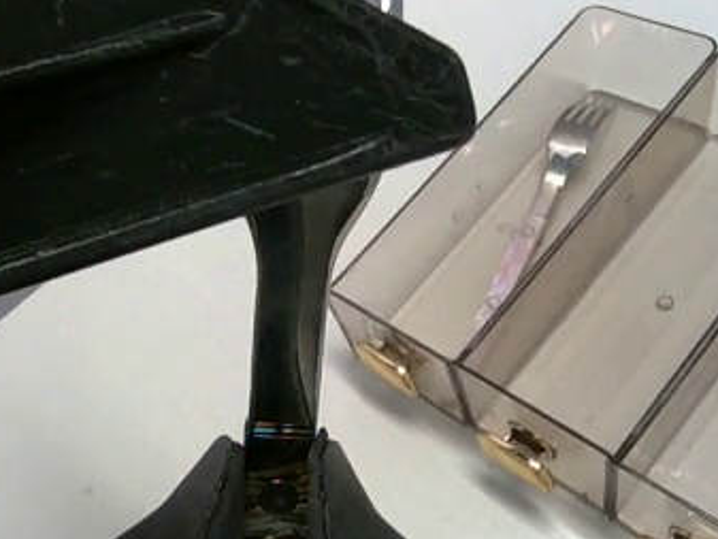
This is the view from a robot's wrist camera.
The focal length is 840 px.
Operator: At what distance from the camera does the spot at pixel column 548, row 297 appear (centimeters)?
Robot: ~44.3 cm
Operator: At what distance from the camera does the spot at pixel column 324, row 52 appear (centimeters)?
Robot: ~11.2 cm
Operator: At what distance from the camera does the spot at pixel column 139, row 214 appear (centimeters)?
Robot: ~10.6 cm
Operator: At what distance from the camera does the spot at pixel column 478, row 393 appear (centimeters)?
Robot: ~36.4 cm
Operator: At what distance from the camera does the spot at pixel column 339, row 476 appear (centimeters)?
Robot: ~12.0 cm
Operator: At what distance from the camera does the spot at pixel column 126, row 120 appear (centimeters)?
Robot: ~10.6 cm
